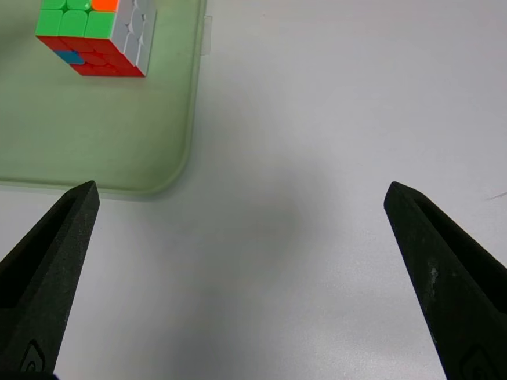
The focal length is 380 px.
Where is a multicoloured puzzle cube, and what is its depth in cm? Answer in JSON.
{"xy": [95, 30], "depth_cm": 23.0}
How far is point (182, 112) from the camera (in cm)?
27.2
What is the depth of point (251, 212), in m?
0.25
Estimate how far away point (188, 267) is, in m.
0.26
